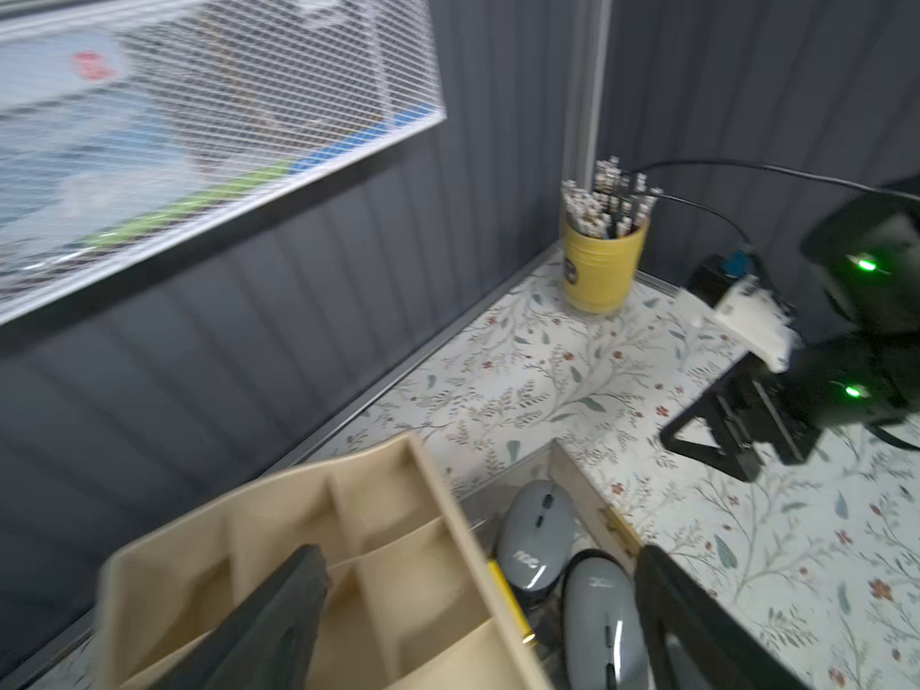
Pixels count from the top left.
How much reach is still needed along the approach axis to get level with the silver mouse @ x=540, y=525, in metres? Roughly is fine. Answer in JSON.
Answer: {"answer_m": 0.17}
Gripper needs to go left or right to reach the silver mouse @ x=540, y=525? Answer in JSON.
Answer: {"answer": "right"}
